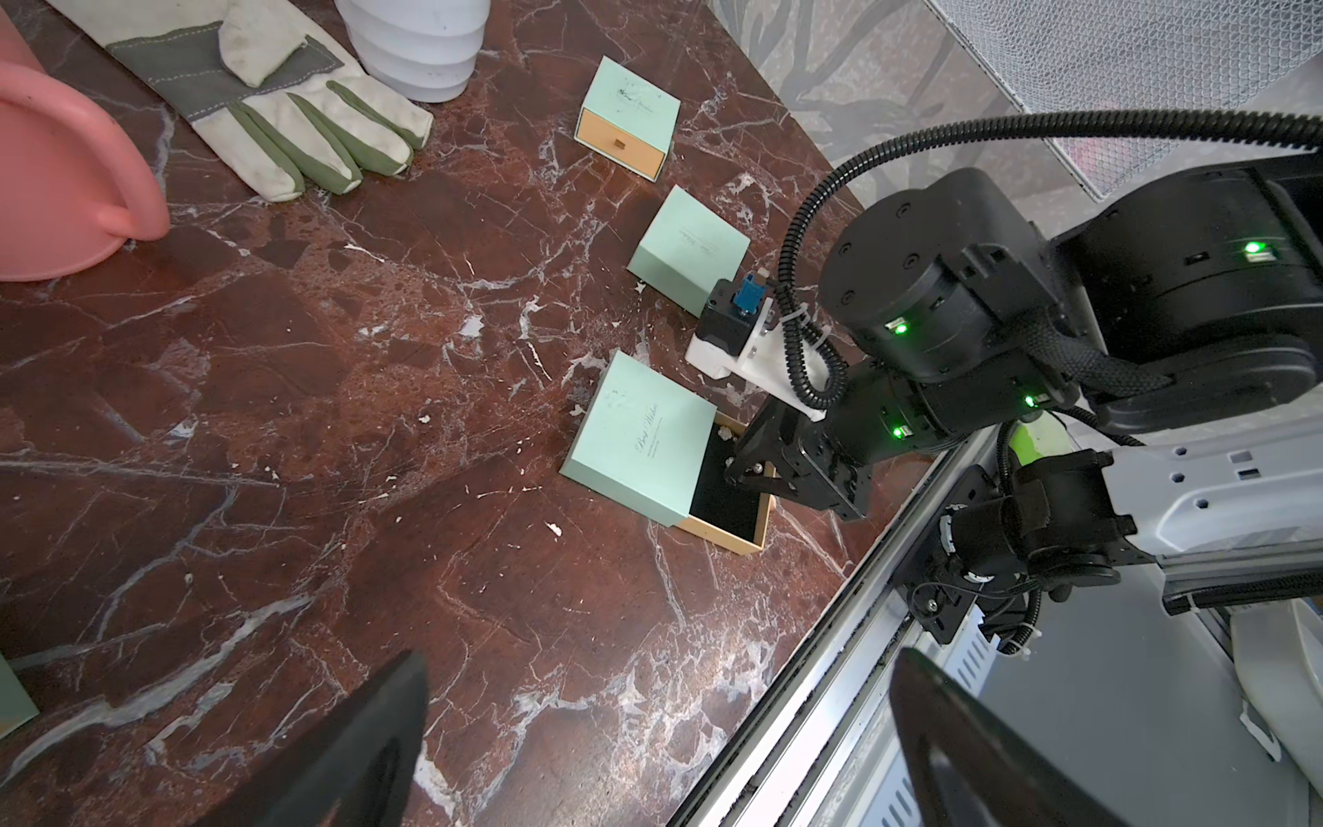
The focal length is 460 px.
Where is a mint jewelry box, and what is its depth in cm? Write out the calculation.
Position in the image: (654, 443)
Edge pixels: (588, 411), (772, 503)
Span in the image = sqrt((772 - 588)^2 + (503 - 411)^2) = 206 px
True span: about 16.2 cm
Distance = focal length * true span / span in the image = 460 * 16.2 / 206 = 36.2 cm
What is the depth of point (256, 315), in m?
0.301
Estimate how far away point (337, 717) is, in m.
0.075
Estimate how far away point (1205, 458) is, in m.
0.296
